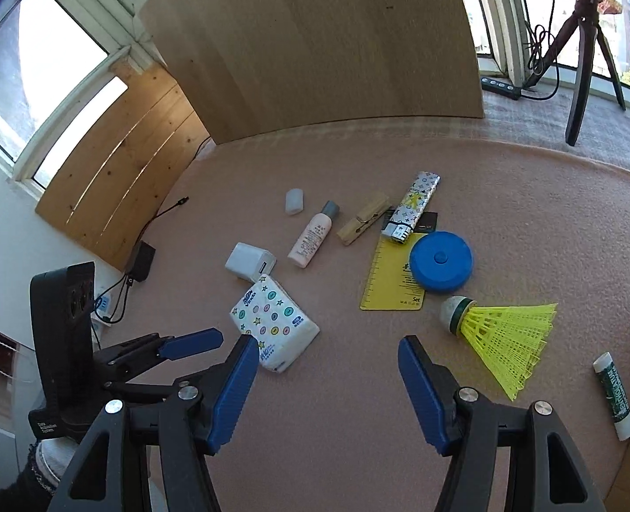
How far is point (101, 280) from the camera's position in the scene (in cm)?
47.9

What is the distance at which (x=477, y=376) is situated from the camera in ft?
0.479

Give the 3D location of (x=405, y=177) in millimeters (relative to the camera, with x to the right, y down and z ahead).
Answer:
(92, -81, 261)

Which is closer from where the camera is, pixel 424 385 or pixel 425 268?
pixel 424 385

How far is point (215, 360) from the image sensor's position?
26.0 cm

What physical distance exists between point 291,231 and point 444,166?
178mm

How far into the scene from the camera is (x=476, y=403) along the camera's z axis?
63 millimetres

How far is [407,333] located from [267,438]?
14.8cm

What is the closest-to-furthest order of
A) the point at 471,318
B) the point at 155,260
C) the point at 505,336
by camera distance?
the point at 505,336 < the point at 471,318 < the point at 155,260

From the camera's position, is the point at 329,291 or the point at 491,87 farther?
the point at 491,87

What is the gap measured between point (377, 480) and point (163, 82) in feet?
2.671

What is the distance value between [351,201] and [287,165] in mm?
144

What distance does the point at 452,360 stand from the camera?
6.32 inches

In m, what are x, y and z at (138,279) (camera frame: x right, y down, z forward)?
(-0.331, 0.040, 0.430)

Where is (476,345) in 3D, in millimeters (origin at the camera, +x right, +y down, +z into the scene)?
(99, 54, 139)

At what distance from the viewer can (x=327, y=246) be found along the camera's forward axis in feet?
0.868

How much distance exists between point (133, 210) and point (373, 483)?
65.5 centimetres

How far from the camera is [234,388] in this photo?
83mm

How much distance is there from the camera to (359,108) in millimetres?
341

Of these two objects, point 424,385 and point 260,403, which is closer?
point 424,385

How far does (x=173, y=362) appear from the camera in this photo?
29.3 centimetres

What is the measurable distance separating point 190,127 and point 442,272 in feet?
2.210

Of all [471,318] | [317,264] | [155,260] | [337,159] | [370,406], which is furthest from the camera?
[155,260]
